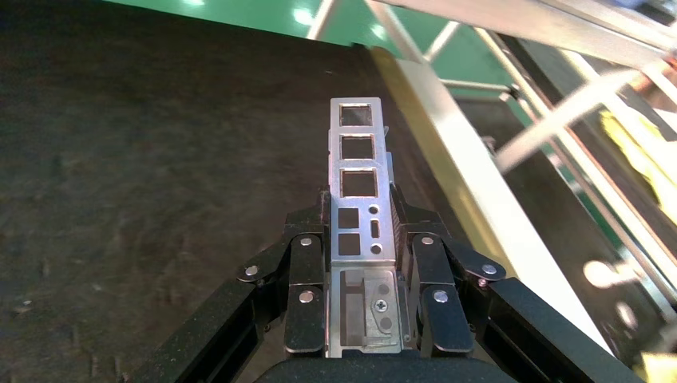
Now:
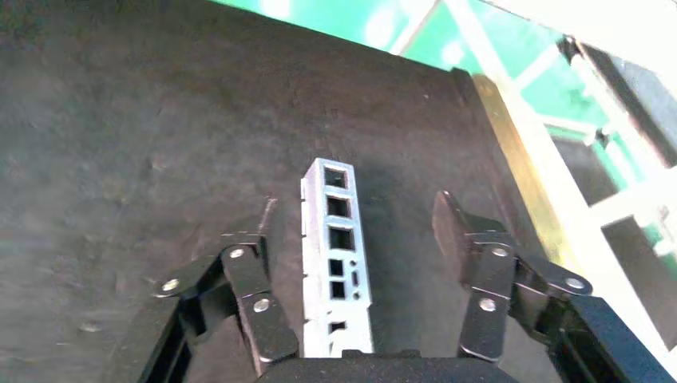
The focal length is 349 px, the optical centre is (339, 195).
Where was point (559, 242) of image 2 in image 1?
[457, 184]
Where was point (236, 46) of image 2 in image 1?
[133, 44]
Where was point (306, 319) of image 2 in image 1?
hidden
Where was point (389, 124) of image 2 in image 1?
[295, 101]
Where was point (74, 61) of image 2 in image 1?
out of view
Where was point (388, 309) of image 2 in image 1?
hidden
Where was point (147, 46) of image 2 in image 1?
[38, 51]
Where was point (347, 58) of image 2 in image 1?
[247, 44]
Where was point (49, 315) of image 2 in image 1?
out of view
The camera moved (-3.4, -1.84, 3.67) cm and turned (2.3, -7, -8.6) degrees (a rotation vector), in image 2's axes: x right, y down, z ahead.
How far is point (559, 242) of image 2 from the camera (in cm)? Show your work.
Same point in image 1: (457, 184)
Lens distortion: small
Without the rotation = (457, 184) rotated by (-2.3, 7, 8.6) degrees = (506, 220)
Parallax in x = 506 - 559 = -53 px
Pixels from centre = 506 - 339 = 167 px
Depth = (focal length · move right - pixels from centre · move ahead) / parallax = (349 · (-3.4) - 167 · 3.67) / (-53) = (-1186.6 - 612.89) / (-53) = -1799.49 / (-53) = 34.0 cm
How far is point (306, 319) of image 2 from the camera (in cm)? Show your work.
Same point in image 1: hidden, so can't triangulate
Depth by eye ≈ 20.4 cm
